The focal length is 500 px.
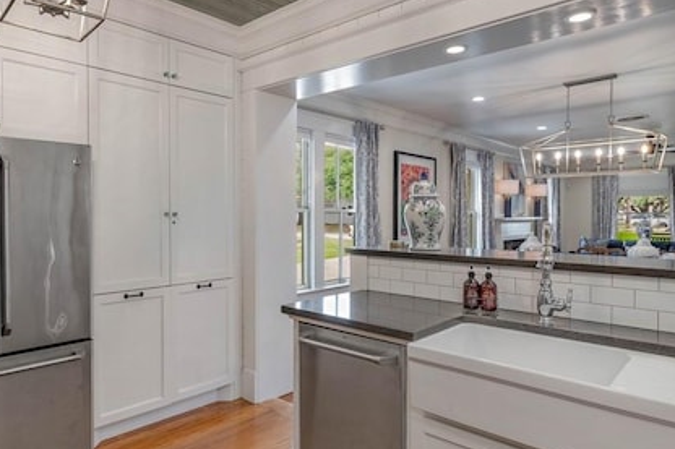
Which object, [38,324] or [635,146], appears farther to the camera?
[635,146]

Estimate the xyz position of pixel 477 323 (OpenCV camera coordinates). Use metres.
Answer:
(0.59, 0.42, 2.10)

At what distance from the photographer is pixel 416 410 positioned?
1814 millimetres

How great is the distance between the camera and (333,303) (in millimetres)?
2390

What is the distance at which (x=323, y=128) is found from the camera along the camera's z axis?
16.2 feet

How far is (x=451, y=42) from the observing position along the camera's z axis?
254 cm

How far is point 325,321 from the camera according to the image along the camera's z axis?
7.00 ft

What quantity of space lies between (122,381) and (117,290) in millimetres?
552

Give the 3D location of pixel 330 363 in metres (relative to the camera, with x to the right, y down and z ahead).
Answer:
(-0.03, 0.61, 2.11)

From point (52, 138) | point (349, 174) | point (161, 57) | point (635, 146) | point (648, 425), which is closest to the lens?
point (648, 425)

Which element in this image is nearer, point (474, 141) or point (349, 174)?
point (349, 174)

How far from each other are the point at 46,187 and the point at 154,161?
2.37ft

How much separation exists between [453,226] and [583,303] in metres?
4.96

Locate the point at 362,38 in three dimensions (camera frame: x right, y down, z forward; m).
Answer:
(0.13, -1.02, 2.85)

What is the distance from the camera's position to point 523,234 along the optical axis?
930 cm

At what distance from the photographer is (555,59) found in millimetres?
4018

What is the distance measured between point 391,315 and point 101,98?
2.07m

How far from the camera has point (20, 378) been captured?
7.67 ft

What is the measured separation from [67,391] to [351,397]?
1.58 metres

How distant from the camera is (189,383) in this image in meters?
3.25

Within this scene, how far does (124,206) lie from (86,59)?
2.75ft

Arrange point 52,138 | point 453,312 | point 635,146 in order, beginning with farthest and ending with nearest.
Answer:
point 635,146 → point 52,138 → point 453,312

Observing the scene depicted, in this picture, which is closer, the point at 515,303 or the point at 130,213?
the point at 515,303
